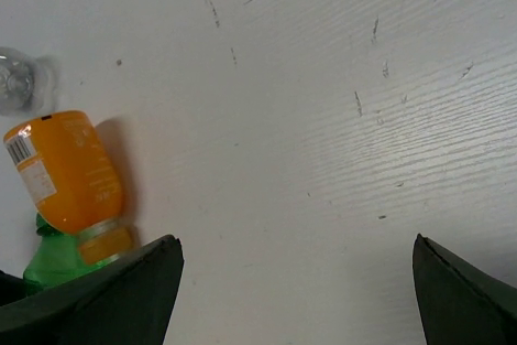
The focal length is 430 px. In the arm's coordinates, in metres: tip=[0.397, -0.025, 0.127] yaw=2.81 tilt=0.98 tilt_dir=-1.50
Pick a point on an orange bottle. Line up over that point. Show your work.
Orange bottle: at (56, 150)
Spot straight below the gripper: (404, 225)
Gap right in the picture ≈ -0.248 m
Gap up in the picture ≈ 0.049 m
Picture right, in the arm's axes = (cos(yaw), sin(yaw)) = (cos(2.81), sin(2.81)) = (-0.946, 0.326)
Picture up, in the arm's axes = (-sin(yaw), cos(yaw)) = (-0.326, -0.946)
Move = gap right × picture right + gap up × picture up = -0.248 × (-0.946, 0.326) + 0.049 × (-0.326, -0.946) = (0.219, -0.127) m
Goal = tip + move = (0.397, -0.025) + (0.219, -0.127) = (0.616, -0.152) m
Distance to move = √(0.219² + (-0.127)²) = 0.253 m
Lined up to begin with (within 0.02 m)? 0.253 ≥ 0.02, so no
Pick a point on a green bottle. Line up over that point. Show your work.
Green bottle: at (56, 263)
Spot straight below the gripper: (404, 225)
Gap right in the picture ≈ -0.295 m
Gap up in the picture ≈ -0.044 m
Picture right, in the arm's axes = (cos(yaw), sin(yaw)) = (cos(2.81), sin(2.81)) = (-0.946, 0.326)
Picture up, in the arm's axes = (-sin(yaw), cos(yaw)) = (-0.326, -0.946)
Move = gap right × picture right + gap up × picture up = -0.295 × (-0.946, 0.326) + (-0.044) × (-0.326, -0.946) = (0.293, -0.055) m
Goal = tip + move = (0.397, -0.025) + (0.293, -0.055) = (0.690, -0.080) m
Distance to move = √(0.293² + (-0.055)²) = 0.298 m
Lined up to begin with (within 0.02 m)? 0.298 ≥ 0.02, so no
